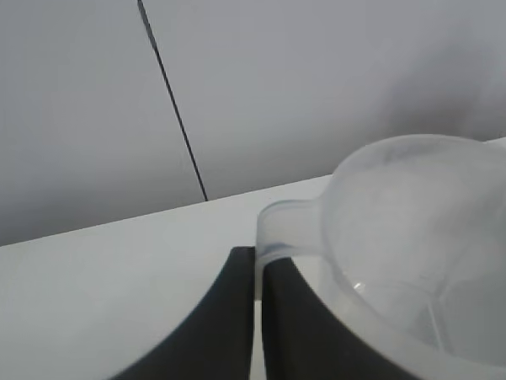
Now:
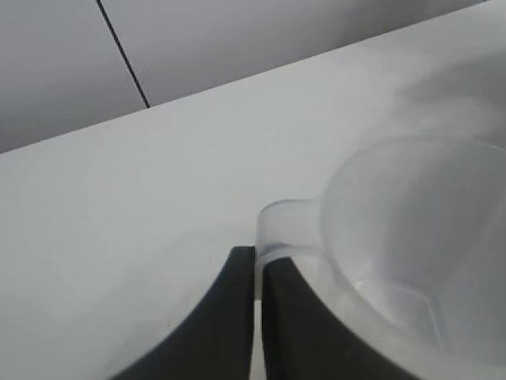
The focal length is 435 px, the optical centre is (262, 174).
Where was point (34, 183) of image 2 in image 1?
[104, 263]
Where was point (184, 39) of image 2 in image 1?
[242, 147]
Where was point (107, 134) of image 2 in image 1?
[168, 224]
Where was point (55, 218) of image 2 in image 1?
[118, 299]
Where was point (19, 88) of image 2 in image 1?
[103, 179]
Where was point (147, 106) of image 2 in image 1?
[206, 199]
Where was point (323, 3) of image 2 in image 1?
[365, 124]
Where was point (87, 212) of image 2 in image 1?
[144, 297]
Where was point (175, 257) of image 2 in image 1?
hidden
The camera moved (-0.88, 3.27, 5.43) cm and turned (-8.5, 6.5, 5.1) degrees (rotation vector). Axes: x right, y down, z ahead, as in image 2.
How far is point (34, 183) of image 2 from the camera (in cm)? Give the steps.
Same point in image 1: (104, 263)
Lens distortion: small
Corrected for the turn = (104, 263) rotated by (8.5, -6.5, -5.1) degrees = (56, 216)
Shift in y = 216 − 183 = 33 px
Pixels from centre = 216 − 174 = 42 px
Depth = (focal length × move down − pixels from centre × move ahead) / shift = (435 × 3.27 − 42 × 5.43) / 33 = (1422.45 − 228.06) / 33 = 1194.39 / 33 = 36.2 cm
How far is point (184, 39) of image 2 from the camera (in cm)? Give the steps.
Same point in image 1: (242, 147)
Lens distortion: small
Corrected for the turn = (242, 147) rotated by (8.5, -6.5, -5.1) degrees = (186, 85)
Shift in y = 85 − 39 = 46 px
Pixels from centre = 85 − 174 = -89 px
Depth = (focal length × move down − pixels from centre × move ahead) / shift = (435 × 3.27 − (-89) × 5.43) / 46 = (1422.45 − (-483.27)) / 46 = 1905.72 / 46 = 41.4 cm
